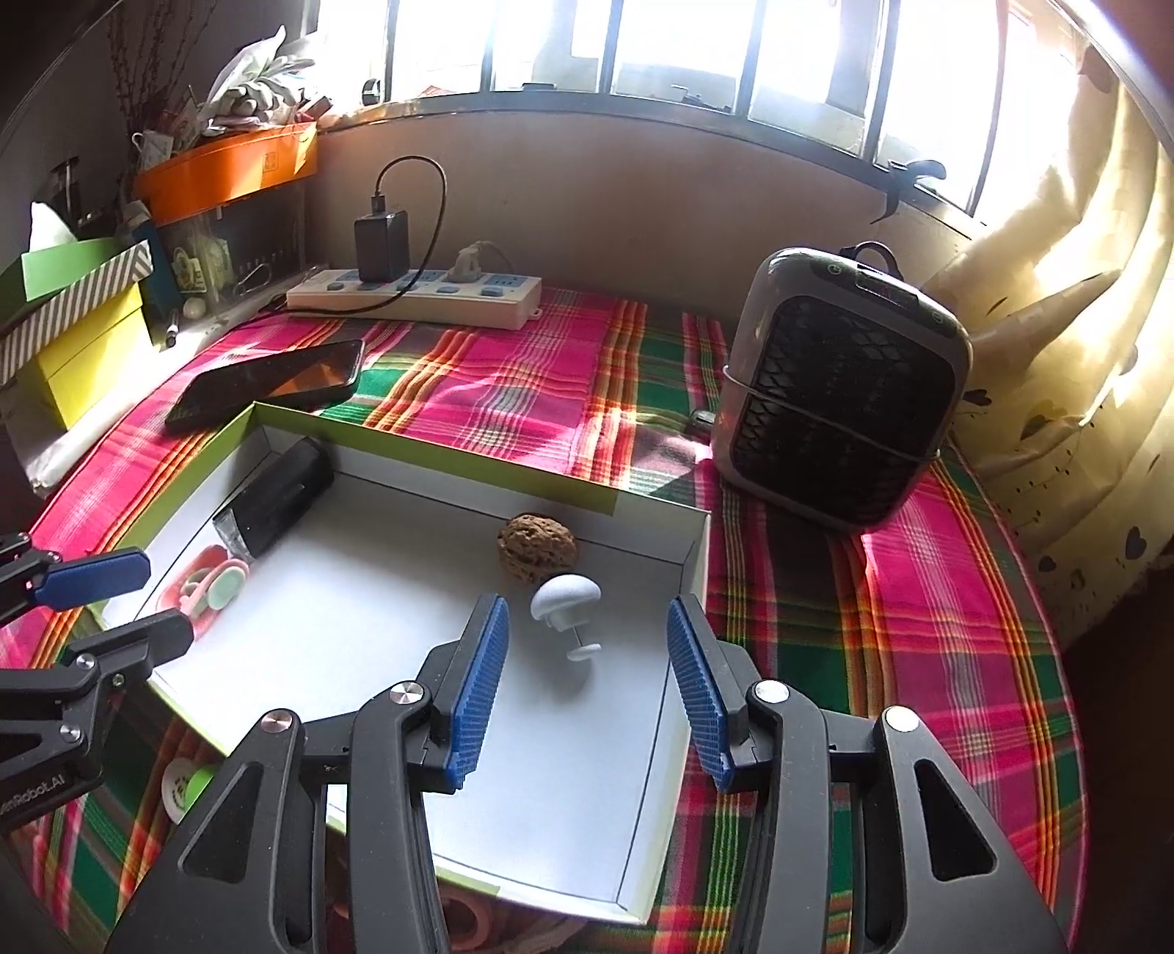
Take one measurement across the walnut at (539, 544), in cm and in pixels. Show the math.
Real size ≈ 2.9 cm
Opposite edges: (499, 561), (570, 532)
Size in pixels = √((570 − 499)² + (561 − 532)²) = 77 px
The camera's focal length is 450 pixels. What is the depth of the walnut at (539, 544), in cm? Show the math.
Distance = focal length × real size ÷ size in pixels = 450 × 2.9 ÷ 77 = 16.9 cm
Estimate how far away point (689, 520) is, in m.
0.17
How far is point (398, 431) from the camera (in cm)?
24.3
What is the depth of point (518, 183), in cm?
40.0
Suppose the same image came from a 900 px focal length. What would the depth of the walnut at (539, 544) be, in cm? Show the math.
Distance = focal length × real size ÷ size in pixels = 900 × 2.9 ÷ 77 = 33.9 cm
